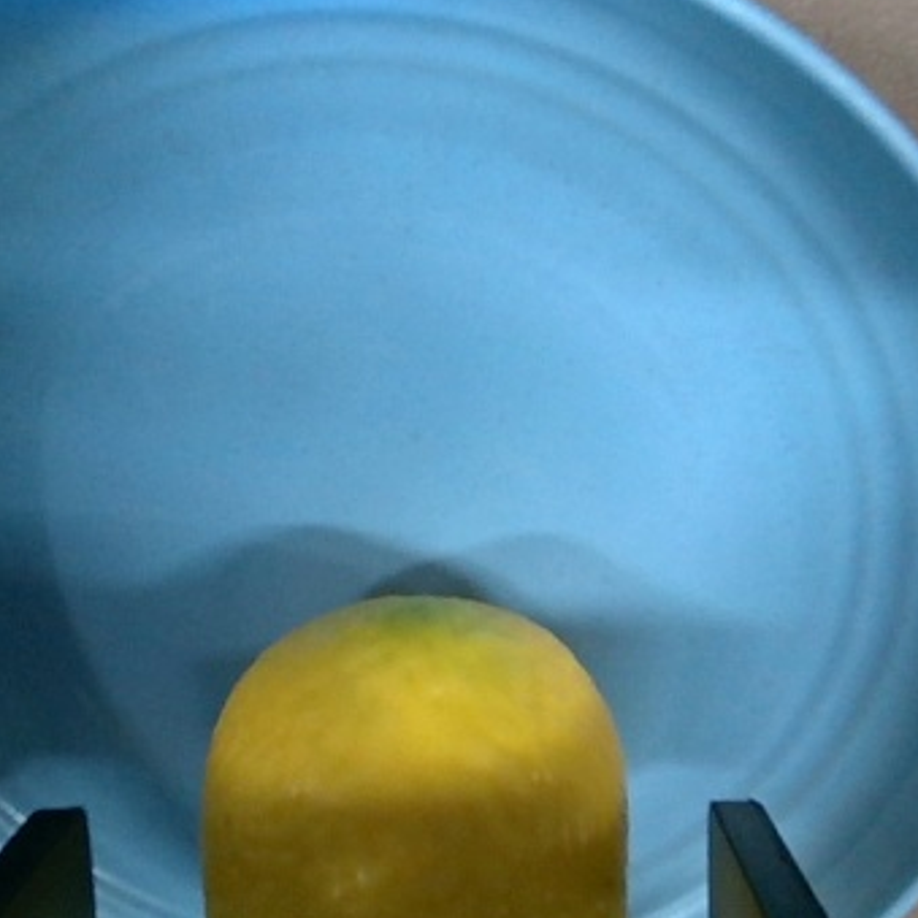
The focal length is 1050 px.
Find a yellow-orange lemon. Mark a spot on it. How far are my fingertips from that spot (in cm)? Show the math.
Where the fingertips would meet: pixel (403, 819), depth ≈ 16.4 cm
Yellow-orange lemon: pixel (415, 819), depth ≈ 12.3 cm
Ahead = object depth − fingertip depth = 12.3 − 16.4 = -4.1 cm
Right of the fingertips ≈ 0.4 cm
Down from the fingertips ≈ -1.5 cm
Total distance = √(ahead² + right² + down²) = √((-4.1)² + 0.4² + (-1.5)²) = 4.4 cm
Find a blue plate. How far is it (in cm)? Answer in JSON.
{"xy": [264, 255], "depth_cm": 14.6}
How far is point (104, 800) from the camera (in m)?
0.185
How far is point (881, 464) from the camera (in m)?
0.150
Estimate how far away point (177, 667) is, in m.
0.176
